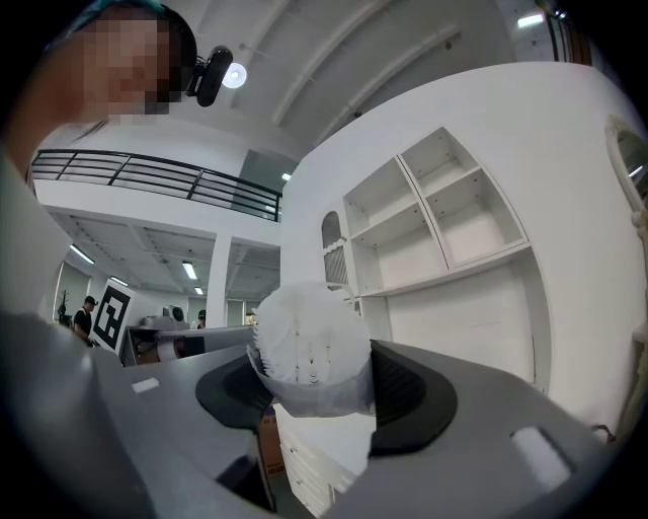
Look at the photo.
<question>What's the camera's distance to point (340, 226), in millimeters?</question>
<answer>901 mm</answer>
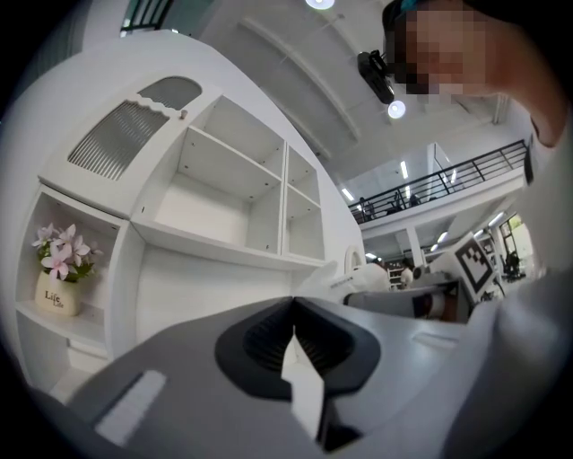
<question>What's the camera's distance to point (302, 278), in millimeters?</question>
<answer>692 mm</answer>
